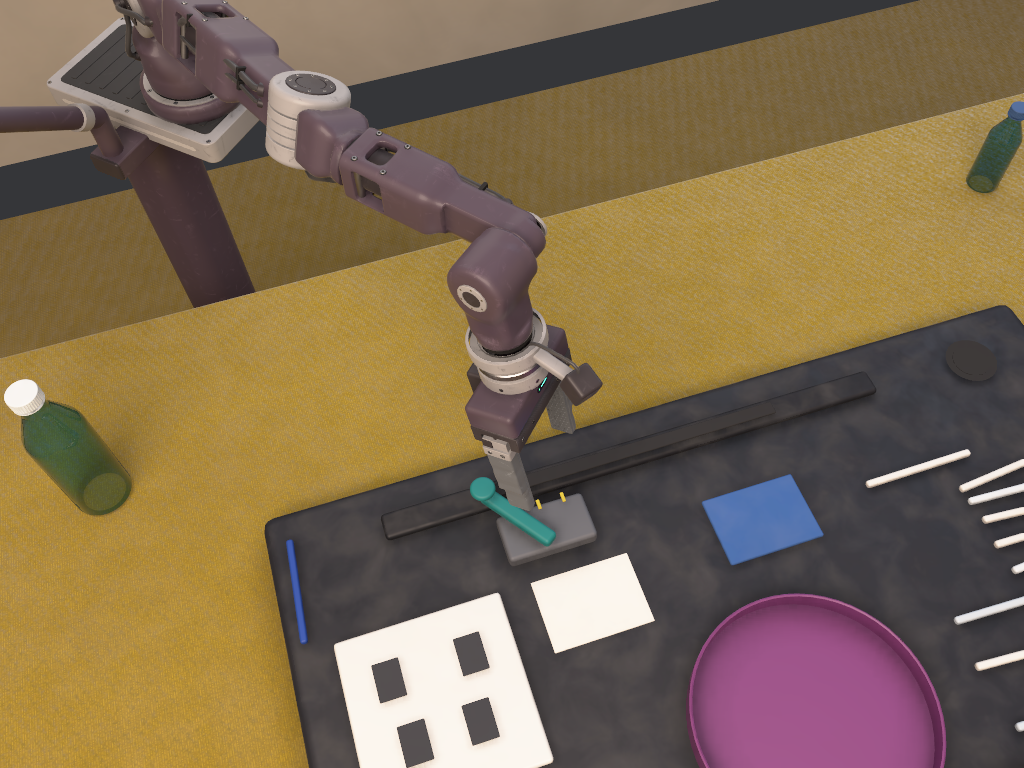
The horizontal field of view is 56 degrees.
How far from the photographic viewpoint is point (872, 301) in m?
1.273

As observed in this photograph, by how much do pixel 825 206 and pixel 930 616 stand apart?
62.3cm

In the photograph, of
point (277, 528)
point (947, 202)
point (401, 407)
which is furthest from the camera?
point (947, 202)

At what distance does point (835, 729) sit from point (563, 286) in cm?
64.8

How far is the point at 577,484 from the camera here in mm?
1086

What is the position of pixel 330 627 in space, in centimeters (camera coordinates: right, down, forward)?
(-19.0, 25.5, 100.3)

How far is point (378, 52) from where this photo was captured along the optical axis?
8.510 feet

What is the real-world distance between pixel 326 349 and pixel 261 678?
431mm

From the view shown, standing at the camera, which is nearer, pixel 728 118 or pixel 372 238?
pixel 372 238

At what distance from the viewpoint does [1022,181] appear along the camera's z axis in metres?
1.384

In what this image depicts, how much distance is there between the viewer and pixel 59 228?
7.838 feet

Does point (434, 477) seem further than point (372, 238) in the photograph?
No

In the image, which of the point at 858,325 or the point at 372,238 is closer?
the point at 858,325

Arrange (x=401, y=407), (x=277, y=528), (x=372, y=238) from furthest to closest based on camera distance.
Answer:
(x=372, y=238)
(x=401, y=407)
(x=277, y=528)

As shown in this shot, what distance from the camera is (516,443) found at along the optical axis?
827 mm

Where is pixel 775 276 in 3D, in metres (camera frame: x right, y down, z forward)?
(0.359, -0.146, 1.302)

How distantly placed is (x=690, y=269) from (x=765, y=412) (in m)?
0.282

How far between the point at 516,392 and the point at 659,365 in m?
0.453

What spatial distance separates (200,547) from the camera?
110.8cm

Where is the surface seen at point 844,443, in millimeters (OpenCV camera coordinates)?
(384, 69, 1104)

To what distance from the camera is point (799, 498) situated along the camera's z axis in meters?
1.062

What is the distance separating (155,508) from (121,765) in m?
0.291

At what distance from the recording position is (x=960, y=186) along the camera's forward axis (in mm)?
1382
